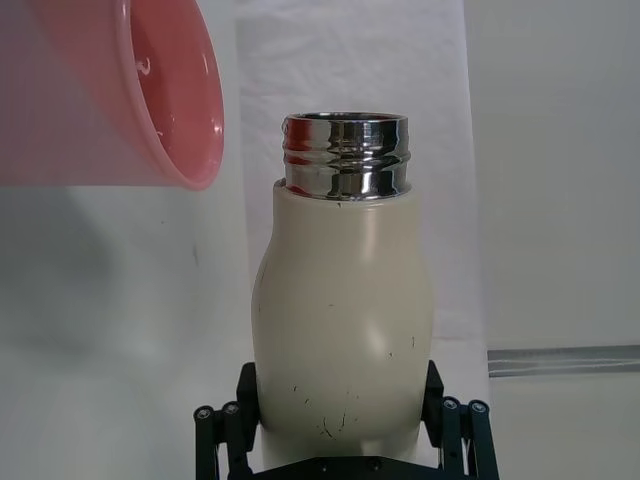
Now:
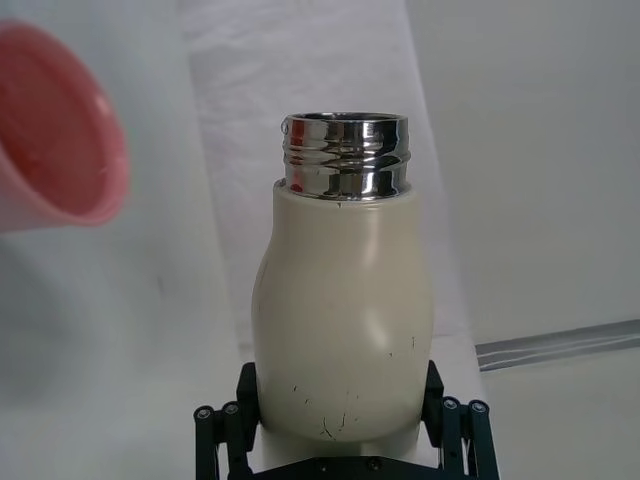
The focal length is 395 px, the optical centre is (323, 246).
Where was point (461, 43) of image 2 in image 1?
[505, 44]
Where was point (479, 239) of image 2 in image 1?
[496, 245]
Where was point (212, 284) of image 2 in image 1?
[238, 260]
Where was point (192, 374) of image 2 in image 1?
[216, 349]
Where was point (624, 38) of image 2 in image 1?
out of view
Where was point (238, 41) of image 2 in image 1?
[285, 13]
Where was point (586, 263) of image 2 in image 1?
[599, 282]
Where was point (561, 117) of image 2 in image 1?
[595, 133]
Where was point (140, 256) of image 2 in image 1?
[182, 224]
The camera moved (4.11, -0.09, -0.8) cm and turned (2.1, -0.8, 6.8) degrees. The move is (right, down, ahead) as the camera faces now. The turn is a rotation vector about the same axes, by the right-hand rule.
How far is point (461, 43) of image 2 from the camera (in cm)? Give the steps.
In image 1: (505, 44)
Lens distortion: small
Corrected for the turn = (505, 44) rotated by (-2.1, 0.8, -6.8) degrees = (484, 41)
Shift in x = 484 - 461 = 23 px
Pixels from centre = 484 - 323 = 161 px
Depth = (focal length × move right - pixels from centre × move ahead) / shift = (395 × 4.11 - 161 × (-0.8)) / 23 = (1623.45 - (-128.8)) / 23 = 1752.25 / 23 = 76.2 cm
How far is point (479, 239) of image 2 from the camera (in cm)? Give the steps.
In image 1: (496, 245)
Lens distortion: small
Corrected for the turn = (496, 245) rotated by (-2.1, 0.8, -6.8) degrees = (502, 239)
Shift in x = 502 - 479 = 23 px
Pixels from centre = 502 - 323 = 179 px
Depth = (focal length × move right - pixels from centre × move ahead) / shift = (395 × 4.11 - 179 × (-0.8)) / 23 = (1623.45 - (-143.2)) / 23 = 1766.65 / 23 = 76.8 cm
